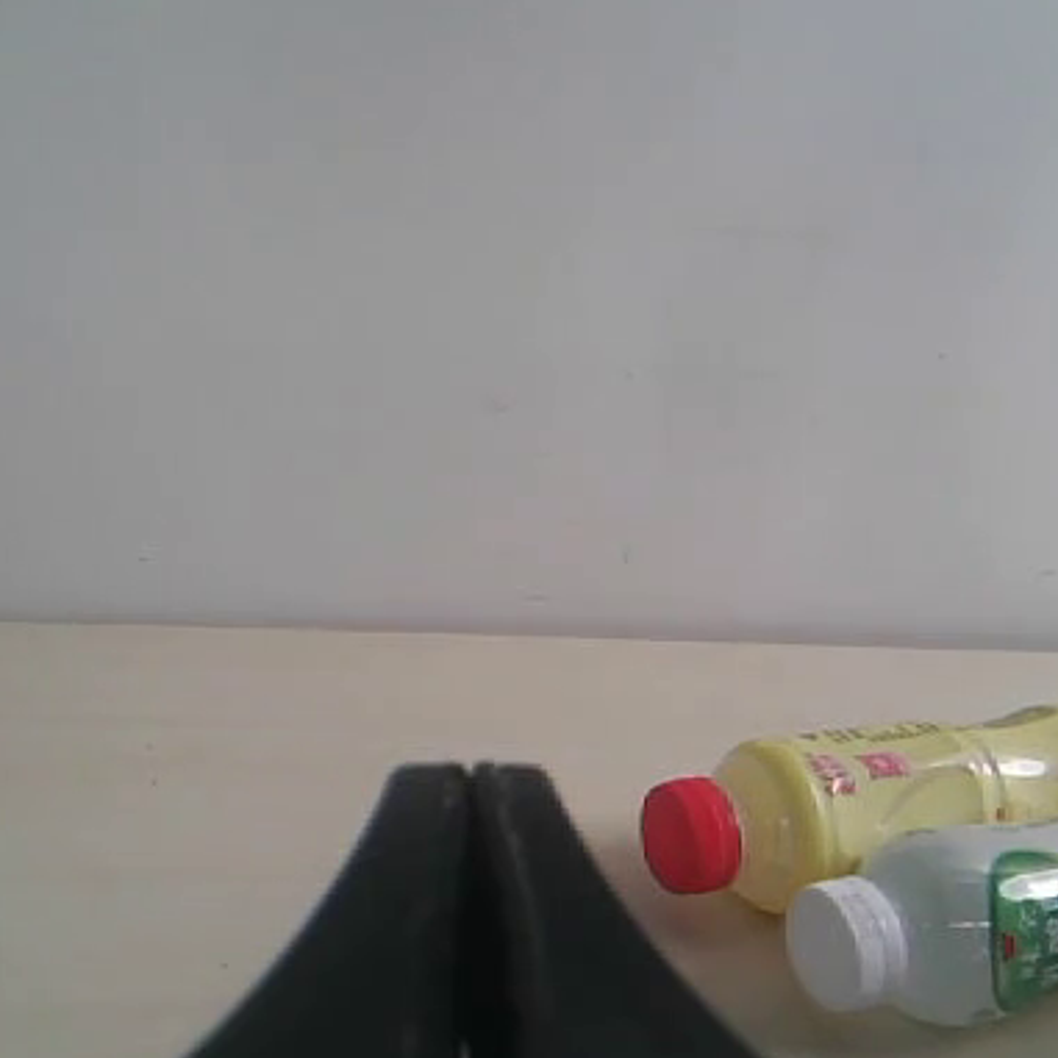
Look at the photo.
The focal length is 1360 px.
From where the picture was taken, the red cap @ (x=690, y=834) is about 0.491 meters away.
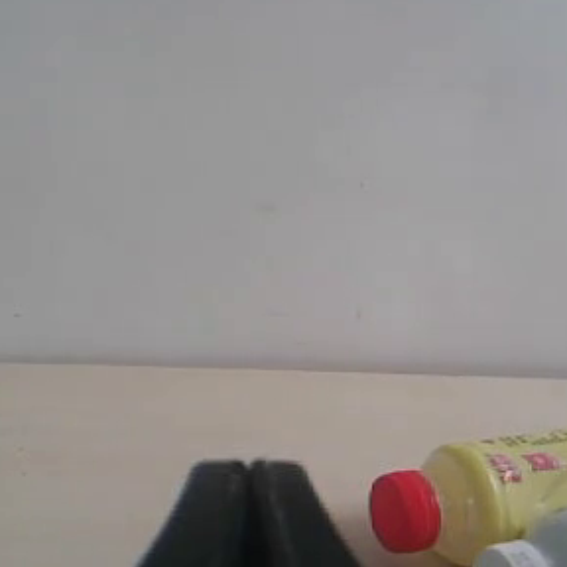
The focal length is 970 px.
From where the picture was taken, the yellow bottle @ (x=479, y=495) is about 0.488 meters away.
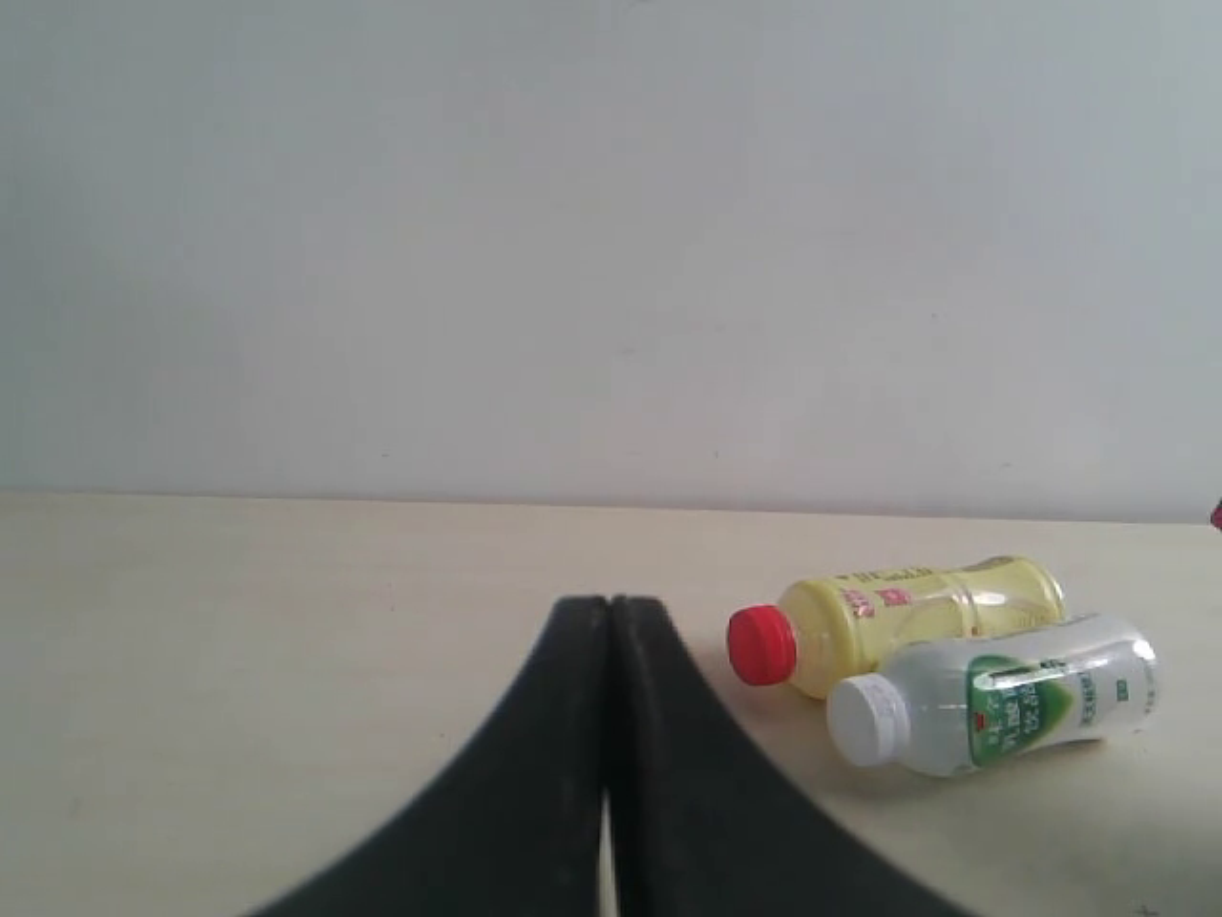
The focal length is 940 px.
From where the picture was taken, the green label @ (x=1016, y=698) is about 0.447 meters away.
